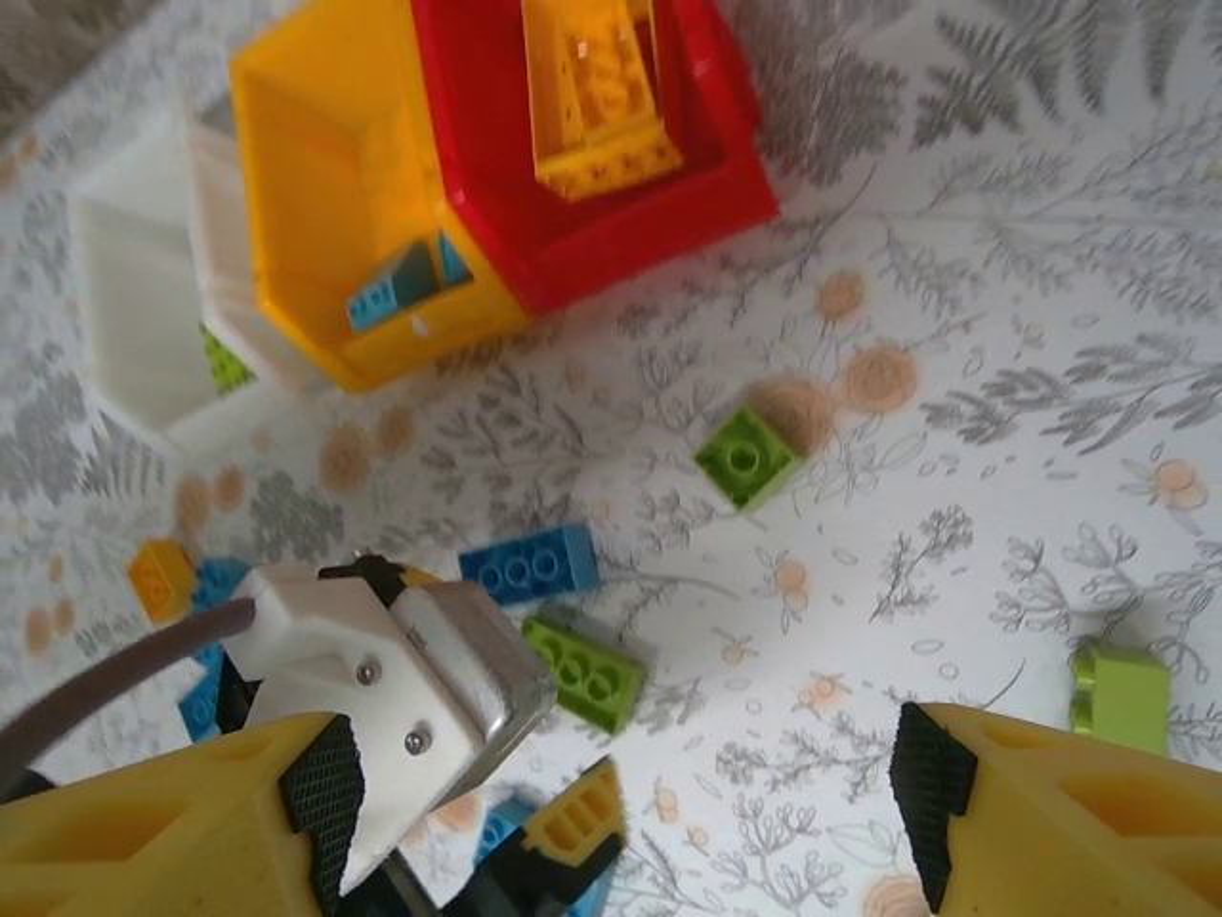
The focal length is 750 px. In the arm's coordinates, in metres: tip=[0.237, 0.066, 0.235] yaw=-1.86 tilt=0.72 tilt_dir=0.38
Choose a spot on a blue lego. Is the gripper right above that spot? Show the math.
Blue lego: pixel (545, 564)
Where the gripper would land: (895, 599)
Error right in the image ~ -0.150 m
Error up in the image ~ 0.014 m
Image right, in the arm's axes = (cos(yaw), sin(yaw)) = (cos(-1.86), sin(-1.86)) = (-0.285, -0.958)
Image up, in the arm's axes = (-sin(yaw), cos(yaw)) = (0.958, -0.285)
Move = error right * image right + error up * image up = -0.150 * (-0.285, -0.958) + 0.014 * (0.958, -0.285) = (0.056, 0.140) m
New position = tip + move = (0.237, 0.066) + (0.056, 0.140) = (0.293, 0.206) m
Length of the move = sqrt(0.056**2 + 0.140**2) = 0.151 m
Lined up (within 0.02 m)? 0.151 >= 0.02, so no
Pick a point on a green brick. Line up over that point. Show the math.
Green brick: pixel (600, 682)
Where the gripper would land: (895, 599)
Error right in the image ~ -0.129 m
Error up in the image ~ -0.040 m
Image right, in the arm's axes = (cos(yaw), sin(yaw)) = (cos(-1.86), sin(-1.86)) = (-0.285, -0.958)
Image up, in the arm's axes = (-sin(yaw), cos(yaw)) = (0.958, -0.285)
Move = error right * image right + error up * image up = -0.129 * (-0.285, -0.958) + (-0.040) * (0.958, -0.285) = (-0.002, 0.135) m
New position = tip + move = (0.237, 0.066) + (-0.002, 0.135) = (0.235, 0.201) m
Length of the move = sqrt((-0.002)**2 + 0.135**2) = 0.135 m
Lined up to begin with (within 0.02 m)? 0.135 >= 0.02, so no
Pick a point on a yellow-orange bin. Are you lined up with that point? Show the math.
Yellow-orange bin: pixel (340, 167)
Where the gripper would land: (895, 599)
Error right in the image ~ -0.282 m
Error up in the image ~ 0.236 m
Image right, in the arm's axes = (cos(yaw), sin(yaw)) = (cos(-1.86), sin(-1.86)) = (-0.285, -0.958)
Image up, in the arm's axes = (-sin(yaw), cos(yaw)) = (0.958, -0.285)
Move = error right * image right + error up * image up = -0.282 * (-0.285, -0.958) + 0.236 * (0.958, -0.285) = (0.306, 0.203) m
New position = tip + move = (0.237, 0.066) + (0.306, 0.203) = (0.543, 0.269) m
Length of the move = sqrt(0.306**2 + 0.203**2) = 0.367 m
Lined up (within 0.02 m)? 0.367 >= 0.02, so no
